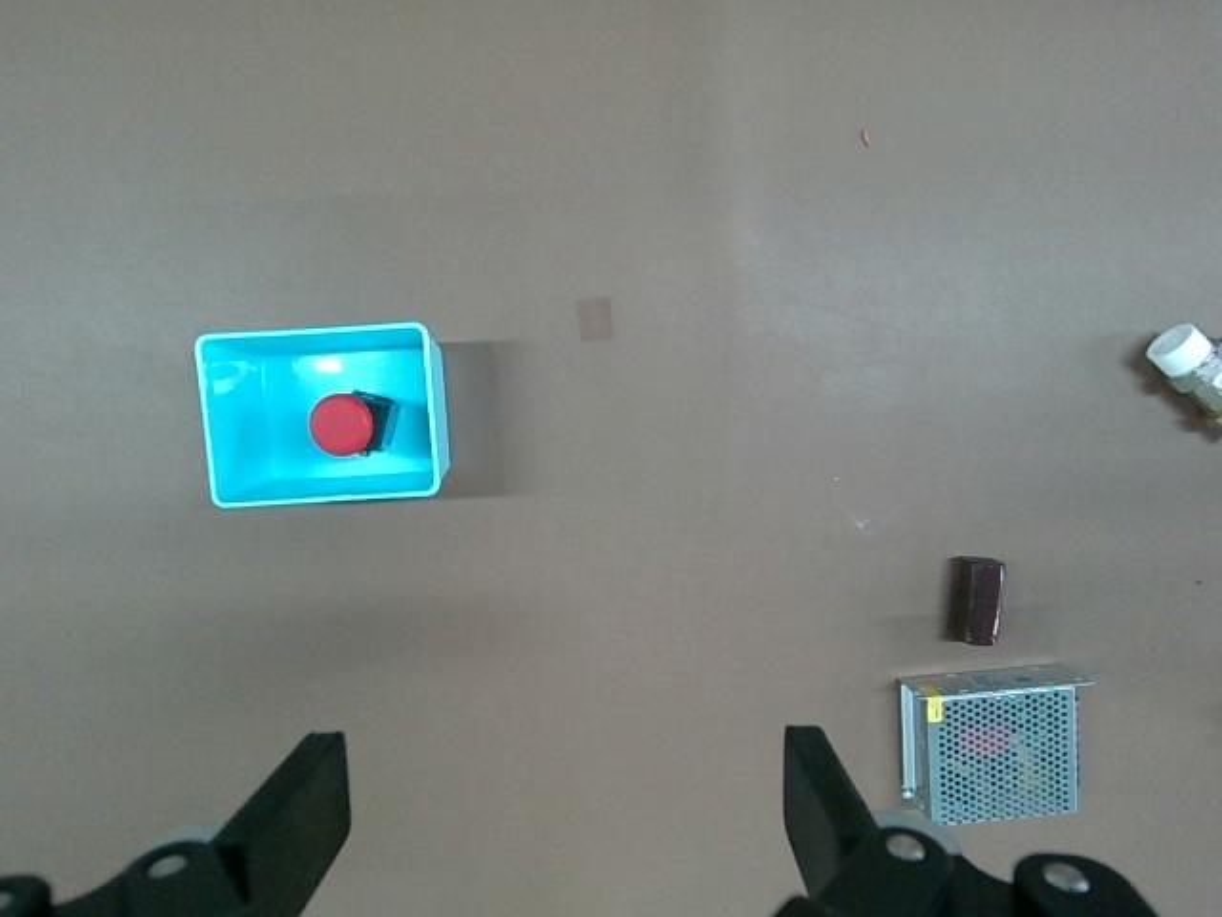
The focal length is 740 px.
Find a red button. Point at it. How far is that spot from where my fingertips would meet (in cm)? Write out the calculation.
Where the fingertips would meet: pixel (570, 746), depth: about 16.4 cm
Red button: pixel (340, 419), depth: about 45.1 cm
Ahead = object depth - fingertip depth = 45.1 - 16.4 = 28.7 cm
Right of the fingertips: about -15.8 cm
Down from the fingertips: about -9.1 cm
Total distance = sqrt(ahead^2 + right^2 + down^2) = sqrt(28.7^2 + (-15.8)^2 + (-9.1)^2) = 34.0 cm
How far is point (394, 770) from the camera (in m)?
0.553
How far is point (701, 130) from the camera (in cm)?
51.6
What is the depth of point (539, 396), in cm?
53.0
